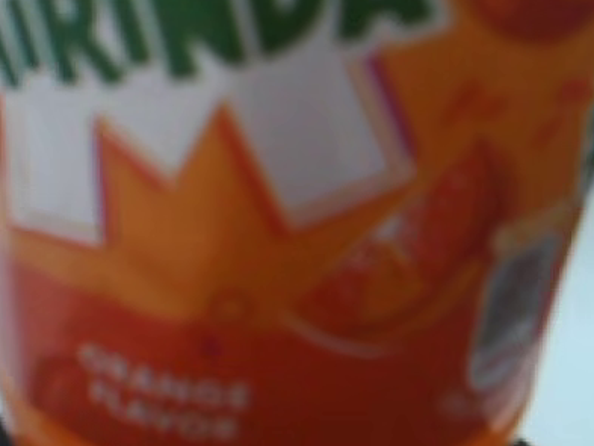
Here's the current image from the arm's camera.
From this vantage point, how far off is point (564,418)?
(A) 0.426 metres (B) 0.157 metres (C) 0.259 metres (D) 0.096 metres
C

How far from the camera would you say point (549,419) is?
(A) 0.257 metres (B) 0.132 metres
A

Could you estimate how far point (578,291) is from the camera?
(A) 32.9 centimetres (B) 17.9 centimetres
A

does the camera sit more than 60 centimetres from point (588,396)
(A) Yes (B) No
B

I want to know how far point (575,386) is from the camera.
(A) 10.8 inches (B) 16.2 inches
A

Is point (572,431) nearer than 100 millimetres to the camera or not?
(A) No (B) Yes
A

